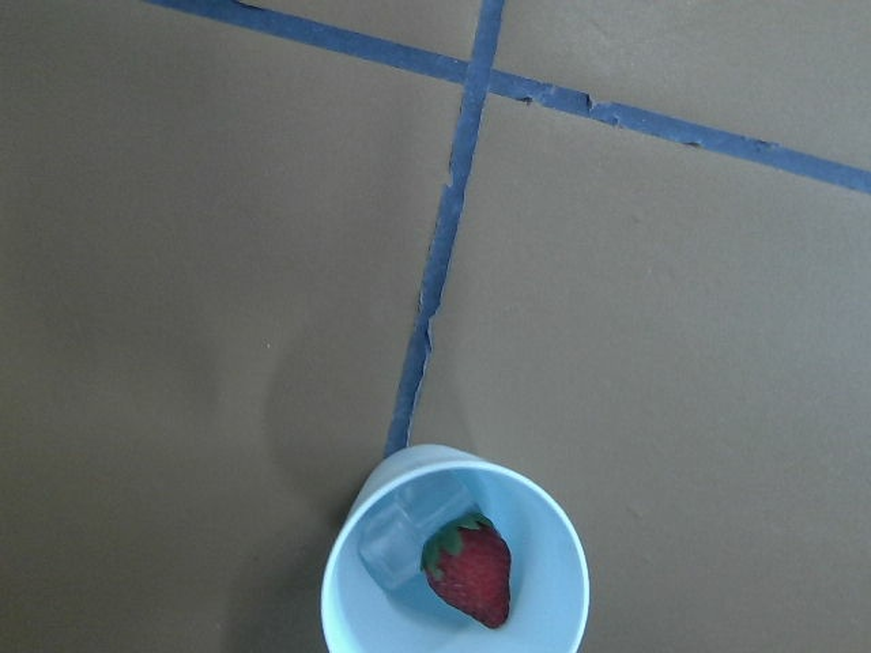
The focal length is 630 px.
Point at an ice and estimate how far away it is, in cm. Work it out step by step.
Pixel: (406, 517)
Opposite edges: (367, 569), (458, 478)
Apparent span = √((458 - 367)² + (569 - 478)²) = 129 px
Actual span ≈ 5.0 cm
Distance = focal length × actual span / apparent span = 630 × 5.0 / 129 = 24.4 cm
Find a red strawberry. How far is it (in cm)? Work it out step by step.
Pixel: (467, 557)
Opposite edges: (438, 533), (508, 602)
Apparent span = √((508 - 438)² + (602 - 533)²) = 98 px
Actual span ≈ 3.8 cm
Distance = focal length × actual span / apparent span = 630 × 3.8 / 98 = 24.4 cm
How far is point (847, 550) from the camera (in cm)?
28.4
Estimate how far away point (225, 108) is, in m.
0.25
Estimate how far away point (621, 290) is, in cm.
27.1
